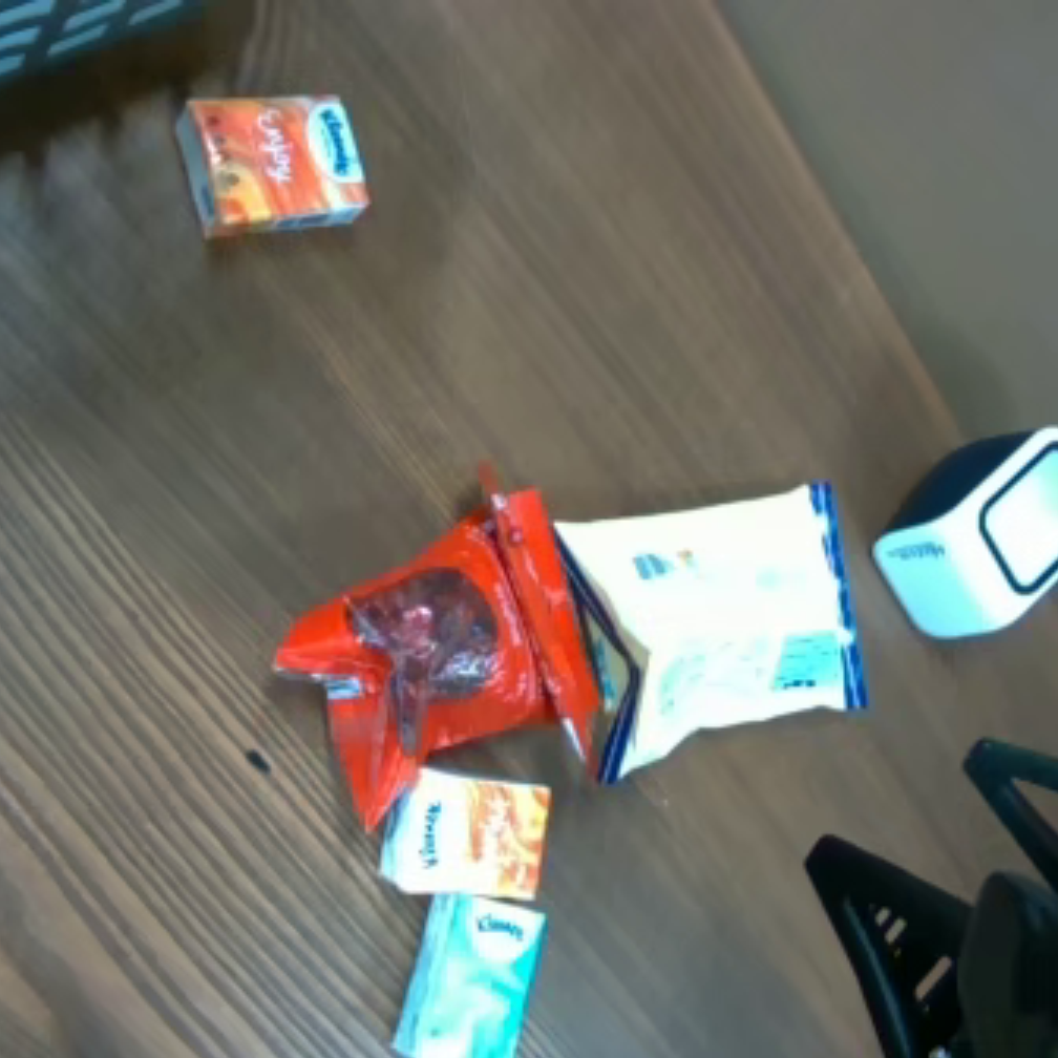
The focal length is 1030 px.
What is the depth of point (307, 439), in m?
0.462
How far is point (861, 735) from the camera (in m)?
0.635
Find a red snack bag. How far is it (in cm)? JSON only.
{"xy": [442, 656], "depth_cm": 43.3}
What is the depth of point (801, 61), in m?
0.642
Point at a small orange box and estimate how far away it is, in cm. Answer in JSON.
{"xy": [269, 146], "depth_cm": 43.5}
